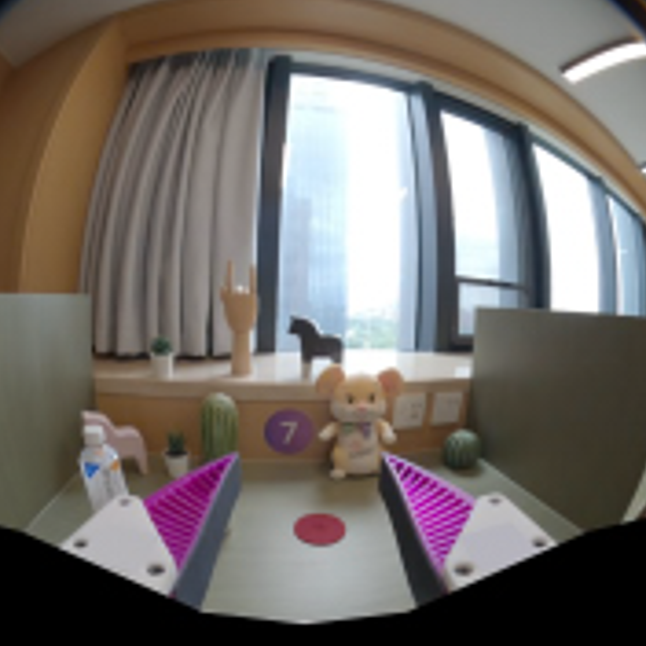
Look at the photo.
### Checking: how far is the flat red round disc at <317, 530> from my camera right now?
472mm

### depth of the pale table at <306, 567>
376mm

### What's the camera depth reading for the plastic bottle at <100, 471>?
308mm

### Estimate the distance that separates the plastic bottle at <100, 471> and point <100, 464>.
10mm

